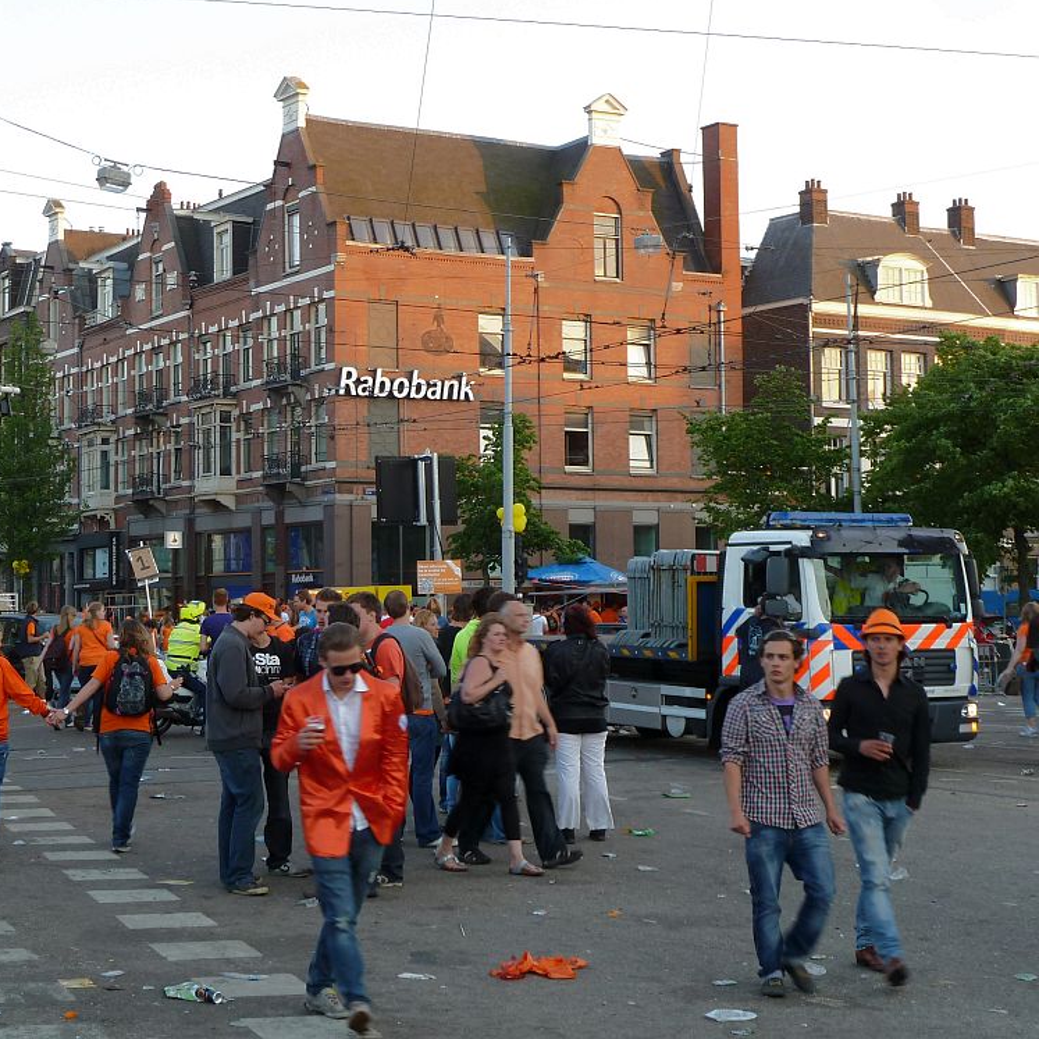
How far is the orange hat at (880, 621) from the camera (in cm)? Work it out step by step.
Edge pixels: (860, 631), (904, 631)
Real size ≈ 21.4 cm
Size in the image = 904 − 860 = 44 px
Focal length ≈ 1970 px
Depth = focal length × real size ÷ size in the image = 1970 × 21.4 ÷ 44 = 958.1 cm
